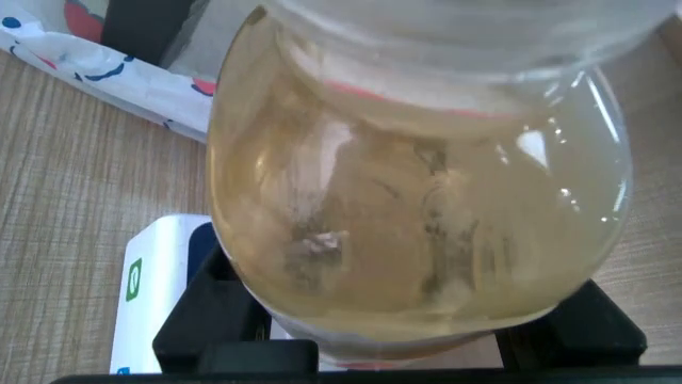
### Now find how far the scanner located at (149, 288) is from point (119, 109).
4.7 inches

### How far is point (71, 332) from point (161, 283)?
2.2 inches

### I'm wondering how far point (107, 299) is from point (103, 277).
0.4 inches

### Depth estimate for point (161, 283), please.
5.2 inches

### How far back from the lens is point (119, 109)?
7.8 inches

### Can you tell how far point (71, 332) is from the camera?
5.8 inches

